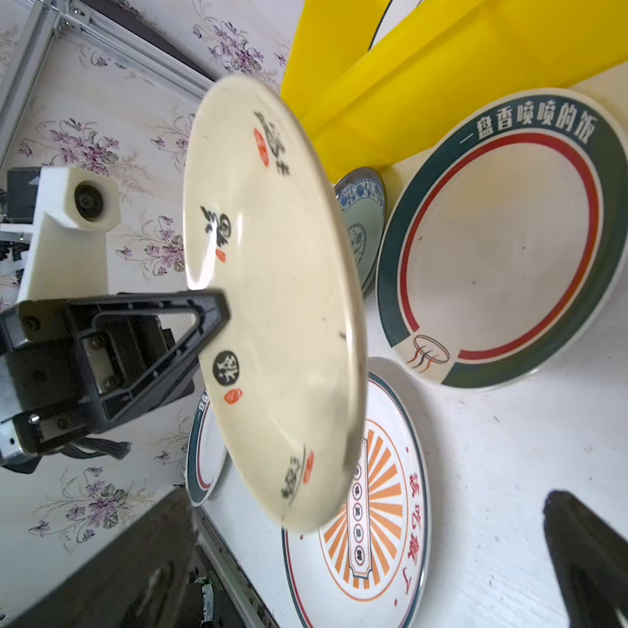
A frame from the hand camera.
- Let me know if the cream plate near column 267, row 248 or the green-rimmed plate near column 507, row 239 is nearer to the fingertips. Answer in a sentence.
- Comparing the cream plate near column 267, row 248 with the green-rimmed plate near column 507, row 239, the fingertips are nearer to the cream plate.
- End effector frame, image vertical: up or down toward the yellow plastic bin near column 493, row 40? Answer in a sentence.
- In my own camera frame, to point at the yellow plastic bin near column 493, row 40 I have to go up.
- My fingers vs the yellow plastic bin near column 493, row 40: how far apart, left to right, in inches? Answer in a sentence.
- The lateral offset of the yellow plastic bin near column 493, row 40 from the gripper fingertips is 3 inches to the right.
